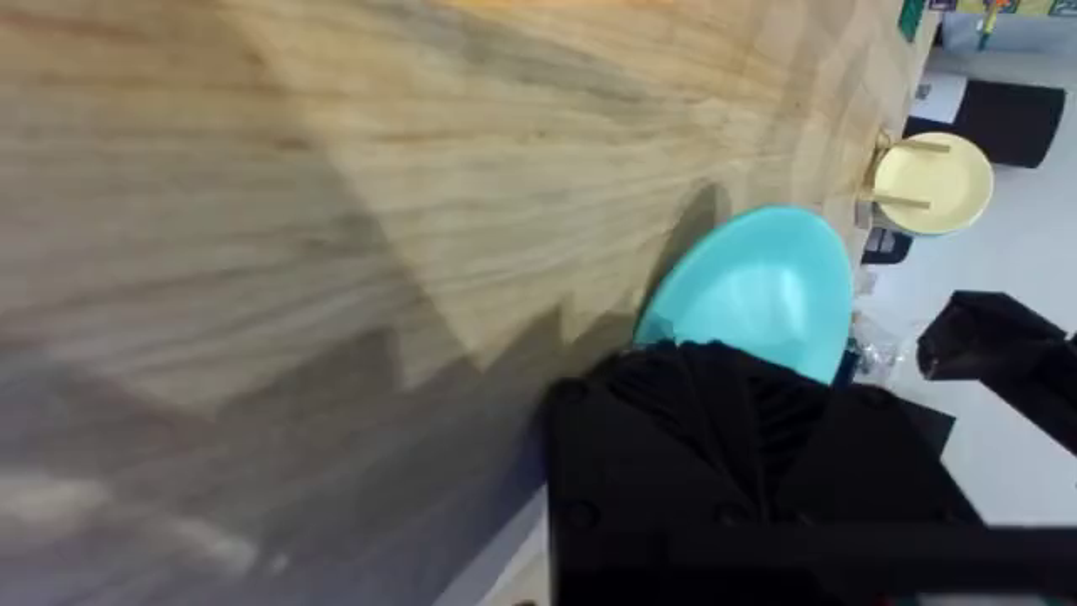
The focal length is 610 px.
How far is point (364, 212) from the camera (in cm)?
8.7
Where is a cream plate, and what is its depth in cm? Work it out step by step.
Pixel: (934, 182)
Endpoints: (934, 133), (934, 233)
Size in pixels = 233 - 133 = 100 px
True size ~ 11.4 cm
Depth = focal length * true size / size in pixels = 610 * 11.4 / 100 = 69.5 cm
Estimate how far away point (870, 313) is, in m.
2.464
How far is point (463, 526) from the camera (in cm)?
14.0
